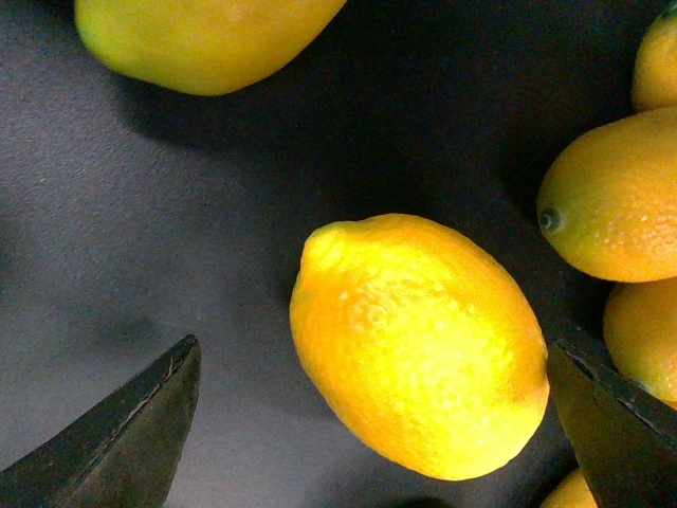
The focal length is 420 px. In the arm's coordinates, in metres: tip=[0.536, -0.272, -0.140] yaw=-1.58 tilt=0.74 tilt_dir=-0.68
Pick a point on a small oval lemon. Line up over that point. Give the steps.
Small oval lemon: pixel (417, 340)
Spot straight below the gripper: (371, 353)
Gap right in the image ≈ 0.005 m
Gap up in the image ≈ 0.005 m
Image right, in the arm's axes = (cos(yaw), sin(yaw)) = (cos(-1.58), sin(-1.58)) = (-0.009, -1.000)
Image up, in the arm's axes = (-sin(yaw), cos(yaw)) = (1.000, -0.009)
Move = gap right × image right + gap up × image up = 0.005 × (-0.009, -1.000) + 0.005 × (1.000, -0.009) = (0.005, -0.005) m
New position = tip + move = (0.536, -0.272) + (0.005, -0.005) = (0.541, -0.277) m
Distance to move = √(0.005² + (-0.005)²) = 0.007 m
Lined up already (within 0.02 m)? 0.007 < 0.02, so yes
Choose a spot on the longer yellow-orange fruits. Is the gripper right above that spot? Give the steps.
Longer yellow-orange fruits: pixel (619, 196)
Spot straight below the gripper: (371, 353)
Gap right in the image ≈ 0.086 m
Gap up in the image ≈ 0.045 m
Image right, in the arm's axes = (cos(yaw), sin(yaw)) = (cos(-1.58), sin(-1.58)) = (-0.009, -1.000)
Image up, in the arm's axes = (-sin(yaw), cos(yaw)) = (1.000, -0.009)
Move = gap right × image right + gap up × image up = 0.086 × (-0.009, -1.000) + 0.045 × (1.000, -0.009) = (0.044, -0.086) m
New position = tip + move = (0.536, -0.272) + (0.044, -0.086) = (0.580, -0.358) m
Distance to move = √(0.044² + (-0.086)²) = 0.097 m
Lined up (within 0.02 m)? 0.097 ≥ 0.02, so no
